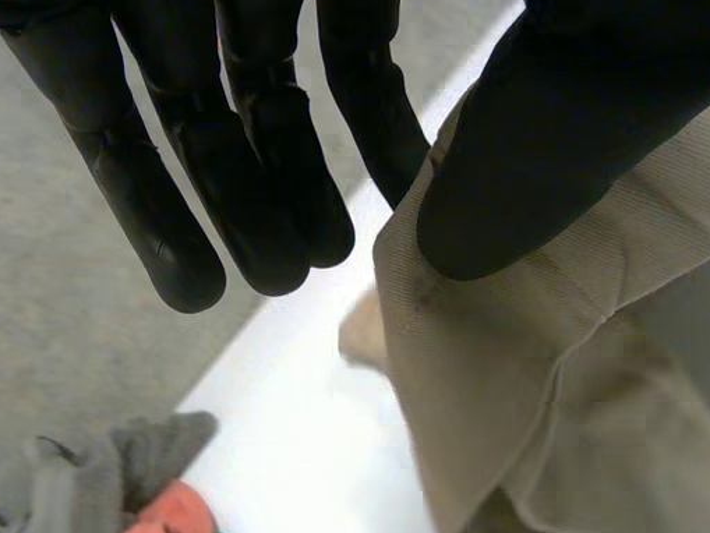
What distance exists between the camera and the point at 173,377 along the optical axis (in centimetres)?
71.5

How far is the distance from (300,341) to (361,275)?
0.096 meters

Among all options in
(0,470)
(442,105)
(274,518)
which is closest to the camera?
(274,518)

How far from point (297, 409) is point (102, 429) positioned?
0.343 metres

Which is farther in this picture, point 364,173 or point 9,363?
point 364,173

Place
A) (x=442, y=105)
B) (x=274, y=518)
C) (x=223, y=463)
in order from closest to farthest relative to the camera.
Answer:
(x=274, y=518), (x=223, y=463), (x=442, y=105)

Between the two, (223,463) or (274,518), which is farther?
(223,463)

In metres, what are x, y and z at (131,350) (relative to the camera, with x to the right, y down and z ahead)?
(-0.288, 0.109, 0.689)

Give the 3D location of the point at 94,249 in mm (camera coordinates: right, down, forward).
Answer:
(-323, -21, 665)

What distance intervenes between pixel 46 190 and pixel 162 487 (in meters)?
0.374

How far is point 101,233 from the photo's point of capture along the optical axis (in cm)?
66.8

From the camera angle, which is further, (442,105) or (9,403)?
(442,105)

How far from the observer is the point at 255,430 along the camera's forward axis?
1.660 ft

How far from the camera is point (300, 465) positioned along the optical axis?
420mm

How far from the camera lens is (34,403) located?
2.095 feet

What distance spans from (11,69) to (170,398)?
0.438 meters

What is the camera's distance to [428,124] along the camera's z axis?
0.797 meters

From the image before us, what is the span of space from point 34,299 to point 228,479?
0.347 meters

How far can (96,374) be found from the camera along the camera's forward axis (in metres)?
0.670

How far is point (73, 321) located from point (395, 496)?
0.496m

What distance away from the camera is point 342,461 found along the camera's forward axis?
39.1cm

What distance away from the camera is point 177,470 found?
21.15 inches

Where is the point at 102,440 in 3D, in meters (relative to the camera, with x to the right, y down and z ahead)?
(-0.253, 0.174, 0.527)
